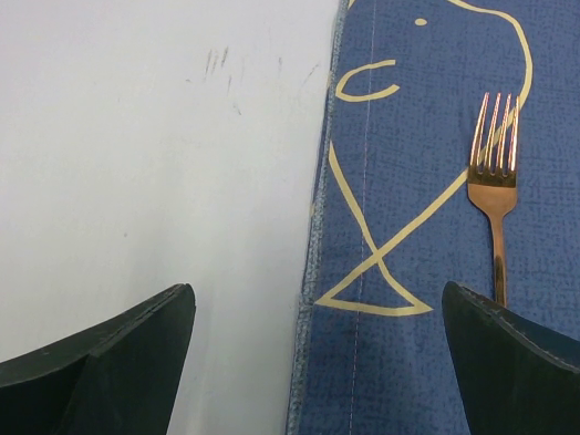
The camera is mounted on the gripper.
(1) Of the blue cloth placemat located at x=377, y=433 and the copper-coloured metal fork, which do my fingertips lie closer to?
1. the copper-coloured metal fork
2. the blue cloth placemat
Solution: 2. the blue cloth placemat
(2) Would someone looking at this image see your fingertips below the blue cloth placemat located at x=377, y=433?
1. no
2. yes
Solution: 1. no
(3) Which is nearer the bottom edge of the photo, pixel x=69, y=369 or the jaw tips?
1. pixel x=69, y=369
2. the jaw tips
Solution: 1. pixel x=69, y=369
